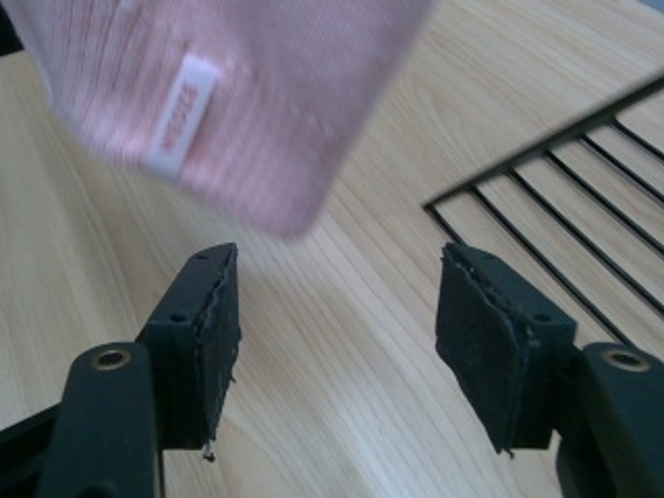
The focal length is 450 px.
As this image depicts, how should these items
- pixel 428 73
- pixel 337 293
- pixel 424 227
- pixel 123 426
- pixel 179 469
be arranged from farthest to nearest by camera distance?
pixel 428 73
pixel 424 227
pixel 337 293
pixel 179 469
pixel 123 426

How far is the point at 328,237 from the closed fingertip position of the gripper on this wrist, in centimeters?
15.2

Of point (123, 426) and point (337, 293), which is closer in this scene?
point (123, 426)

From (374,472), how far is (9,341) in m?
0.193

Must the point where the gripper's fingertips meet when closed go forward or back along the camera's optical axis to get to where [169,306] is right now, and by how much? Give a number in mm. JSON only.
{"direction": "back", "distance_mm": 36}

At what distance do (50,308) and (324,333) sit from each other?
0.487 ft

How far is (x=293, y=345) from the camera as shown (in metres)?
0.227

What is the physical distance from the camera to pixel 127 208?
0.272 meters

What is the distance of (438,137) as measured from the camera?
31.3 cm

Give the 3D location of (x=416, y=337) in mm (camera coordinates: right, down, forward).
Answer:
(42, 45, 231)

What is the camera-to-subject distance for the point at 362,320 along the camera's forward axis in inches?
9.27

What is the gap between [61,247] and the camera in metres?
0.255

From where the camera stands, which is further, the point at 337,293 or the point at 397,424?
the point at 337,293

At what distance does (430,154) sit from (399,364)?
0.483 ft

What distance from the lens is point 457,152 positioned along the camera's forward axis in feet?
1.003

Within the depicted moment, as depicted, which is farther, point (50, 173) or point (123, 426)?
point (50, 173)

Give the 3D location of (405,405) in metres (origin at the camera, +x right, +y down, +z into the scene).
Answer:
(0.034, 0.073, 0.212)

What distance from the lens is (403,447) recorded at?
0.202m

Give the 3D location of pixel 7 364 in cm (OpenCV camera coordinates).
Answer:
(-16.4, 5.8, 21.5)

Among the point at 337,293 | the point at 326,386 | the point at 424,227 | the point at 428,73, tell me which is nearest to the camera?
the point at 326,386

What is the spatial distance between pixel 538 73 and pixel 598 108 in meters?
0.054

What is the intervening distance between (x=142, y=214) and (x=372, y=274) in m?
0.144

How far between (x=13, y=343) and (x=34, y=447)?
0.203 metres

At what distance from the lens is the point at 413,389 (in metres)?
0.217

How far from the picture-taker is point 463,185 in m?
0.286

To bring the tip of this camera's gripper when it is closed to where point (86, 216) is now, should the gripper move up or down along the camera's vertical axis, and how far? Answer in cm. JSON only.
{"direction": "up", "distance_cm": 2.6}

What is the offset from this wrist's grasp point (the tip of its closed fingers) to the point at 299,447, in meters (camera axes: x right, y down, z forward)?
(-0.016, 0.082, 0.087)
